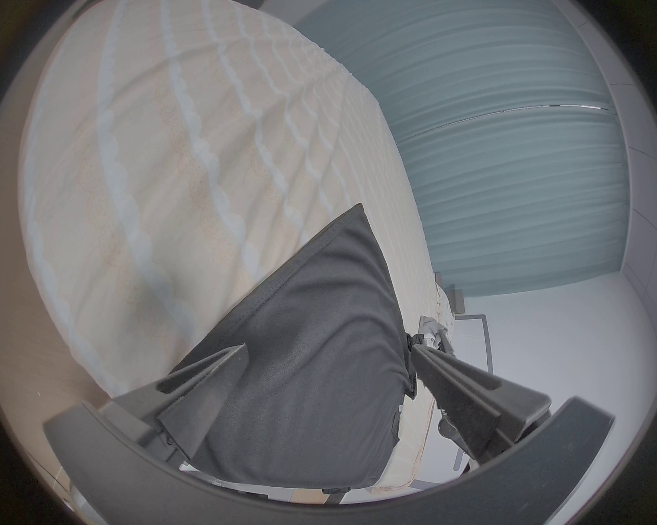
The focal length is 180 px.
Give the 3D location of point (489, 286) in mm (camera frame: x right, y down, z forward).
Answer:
(1754, 260, 1521)

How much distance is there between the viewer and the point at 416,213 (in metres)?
1.12

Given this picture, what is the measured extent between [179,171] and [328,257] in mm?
192

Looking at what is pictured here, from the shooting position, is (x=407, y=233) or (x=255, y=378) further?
(x=407, y=233)

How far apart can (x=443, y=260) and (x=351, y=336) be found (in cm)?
180.0

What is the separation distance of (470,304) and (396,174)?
1.71m

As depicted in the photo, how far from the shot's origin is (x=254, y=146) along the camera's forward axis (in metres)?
0.17

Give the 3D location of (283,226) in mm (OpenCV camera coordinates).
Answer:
(-50, -40, 190)

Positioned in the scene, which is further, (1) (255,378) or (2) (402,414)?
(2) (402,414)

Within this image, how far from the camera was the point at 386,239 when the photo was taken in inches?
18.35

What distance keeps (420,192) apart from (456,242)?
596mm

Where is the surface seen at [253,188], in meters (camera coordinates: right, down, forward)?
(-0.076, -0.075, 0.163)

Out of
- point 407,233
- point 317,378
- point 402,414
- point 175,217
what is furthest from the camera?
point 407,233

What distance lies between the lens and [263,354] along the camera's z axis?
143 mm

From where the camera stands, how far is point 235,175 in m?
0.15

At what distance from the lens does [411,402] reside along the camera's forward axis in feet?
1.80

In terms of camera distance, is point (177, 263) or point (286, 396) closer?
point (177, 263)

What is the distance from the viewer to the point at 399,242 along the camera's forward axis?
1.880 feet

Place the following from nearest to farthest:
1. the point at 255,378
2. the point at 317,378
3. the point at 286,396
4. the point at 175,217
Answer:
the point at 175,217
the point at 255,378
the point at 286,396
the point at 317,378

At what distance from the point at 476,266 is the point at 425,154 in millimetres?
1208

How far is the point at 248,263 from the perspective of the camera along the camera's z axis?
152 millimetres

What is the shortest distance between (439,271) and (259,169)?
202.8 cm

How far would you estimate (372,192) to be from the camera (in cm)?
44.1
